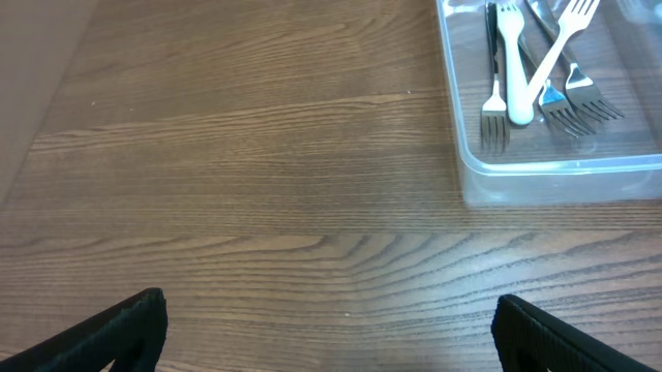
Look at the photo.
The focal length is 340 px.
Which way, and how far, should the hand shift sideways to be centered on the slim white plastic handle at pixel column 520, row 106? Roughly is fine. Right 7in
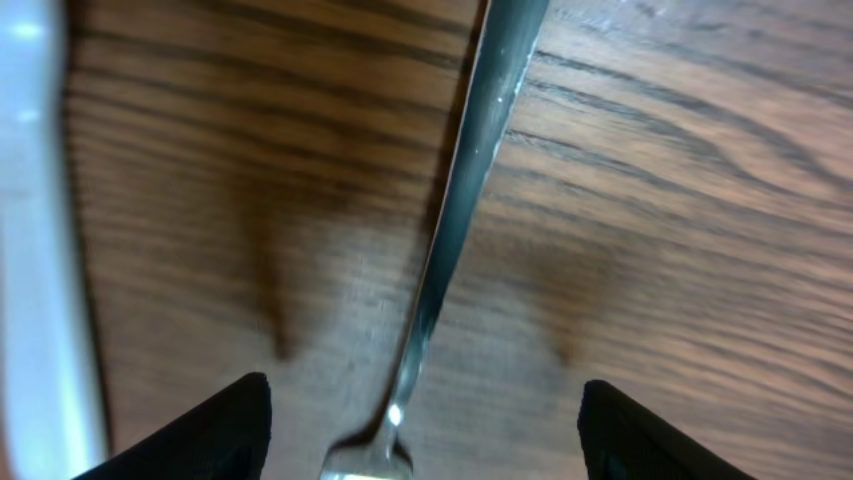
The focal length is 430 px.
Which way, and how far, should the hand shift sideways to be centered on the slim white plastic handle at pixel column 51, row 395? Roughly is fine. Left 4in
